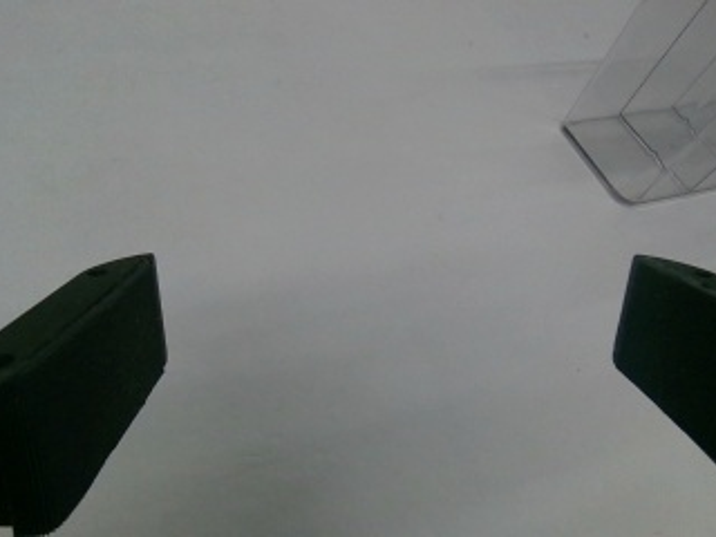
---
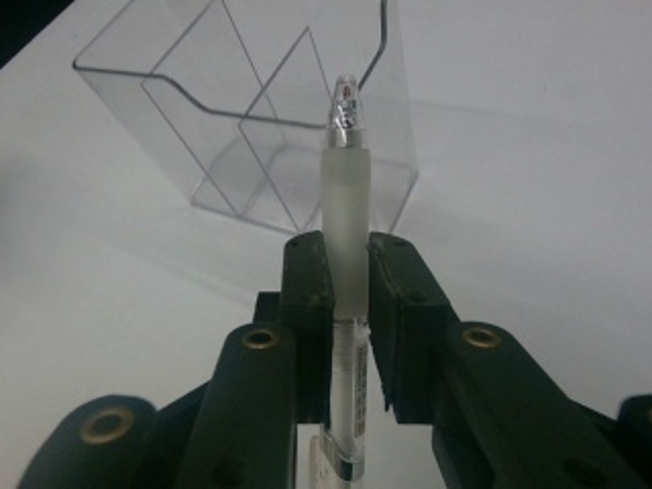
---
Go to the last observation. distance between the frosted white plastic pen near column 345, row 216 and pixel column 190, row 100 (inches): 4
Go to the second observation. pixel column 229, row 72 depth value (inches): 9
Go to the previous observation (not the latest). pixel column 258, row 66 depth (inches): 10
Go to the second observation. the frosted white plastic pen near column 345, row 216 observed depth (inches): 4
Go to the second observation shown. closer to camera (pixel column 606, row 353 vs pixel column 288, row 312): pixel column 288, row 312
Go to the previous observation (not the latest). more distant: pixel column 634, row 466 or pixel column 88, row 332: pixel column 634, row 466
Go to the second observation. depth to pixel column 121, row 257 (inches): 11
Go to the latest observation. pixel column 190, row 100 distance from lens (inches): 6
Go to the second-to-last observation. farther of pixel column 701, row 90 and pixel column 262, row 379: pixel column 701, row 90
